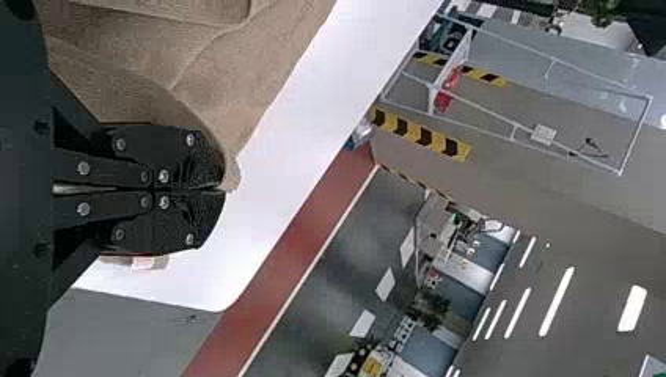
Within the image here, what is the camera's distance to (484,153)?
2.229 meters

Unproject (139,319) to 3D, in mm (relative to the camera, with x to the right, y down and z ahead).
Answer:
(-865, 576, 1468)

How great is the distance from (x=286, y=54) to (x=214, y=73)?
0.342ft

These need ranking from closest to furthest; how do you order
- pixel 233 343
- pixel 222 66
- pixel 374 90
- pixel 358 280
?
pixel 222 66
pixel 374 90
pixel 233 343
pixel 358 280

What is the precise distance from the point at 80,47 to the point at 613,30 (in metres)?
11.600

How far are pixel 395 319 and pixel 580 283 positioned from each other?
7.887 meters

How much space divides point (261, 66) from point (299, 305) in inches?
127.82

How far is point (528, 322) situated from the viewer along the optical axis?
6542mm

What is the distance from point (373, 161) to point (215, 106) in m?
2.960

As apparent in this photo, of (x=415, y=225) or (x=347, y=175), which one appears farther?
(x=415, y=225)

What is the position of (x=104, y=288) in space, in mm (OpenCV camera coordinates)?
(-235, 102, 339)

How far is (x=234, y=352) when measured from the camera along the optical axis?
2588 mm

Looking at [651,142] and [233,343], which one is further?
[233,343]

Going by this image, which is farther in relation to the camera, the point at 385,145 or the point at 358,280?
the point at 358,280

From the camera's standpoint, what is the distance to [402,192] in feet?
15.930

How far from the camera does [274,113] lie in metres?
0.447

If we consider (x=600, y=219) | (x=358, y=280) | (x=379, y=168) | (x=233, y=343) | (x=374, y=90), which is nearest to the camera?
(x=374, y=90)

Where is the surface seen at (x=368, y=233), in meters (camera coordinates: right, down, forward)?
(0.377, 0.577, 4.267)

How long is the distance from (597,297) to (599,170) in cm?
315.3

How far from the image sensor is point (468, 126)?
2205 millimetres

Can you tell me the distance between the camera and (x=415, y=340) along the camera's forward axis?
13.499 m

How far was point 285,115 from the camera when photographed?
18.36 inches

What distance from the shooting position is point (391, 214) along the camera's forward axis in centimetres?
488.7
